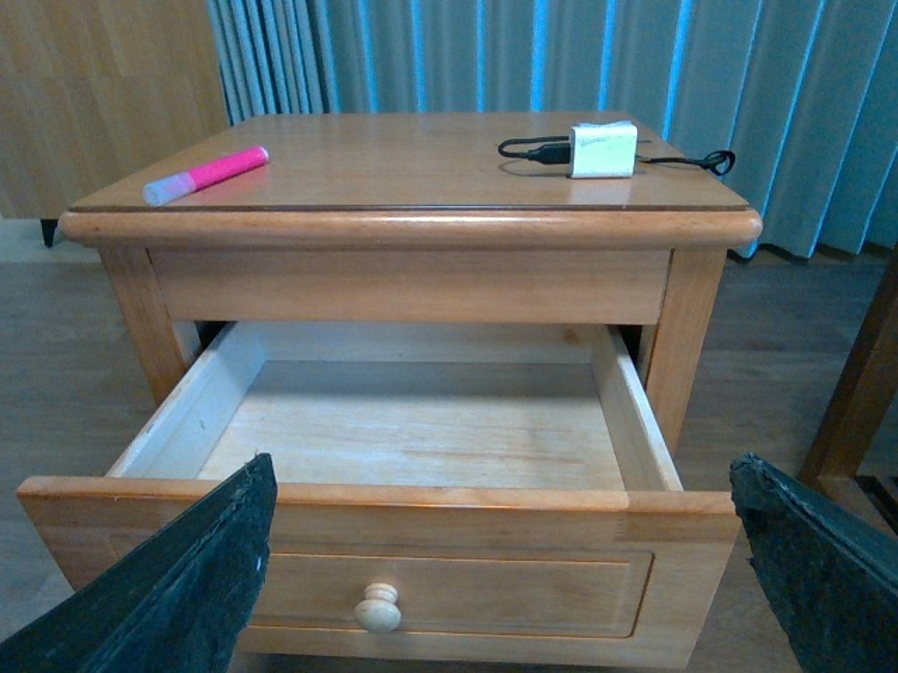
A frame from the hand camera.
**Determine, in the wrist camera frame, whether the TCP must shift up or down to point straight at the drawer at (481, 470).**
down

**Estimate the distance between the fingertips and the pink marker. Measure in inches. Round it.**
15

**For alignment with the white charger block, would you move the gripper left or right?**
right

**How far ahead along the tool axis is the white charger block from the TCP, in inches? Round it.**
14

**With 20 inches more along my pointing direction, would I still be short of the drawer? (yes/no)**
No.

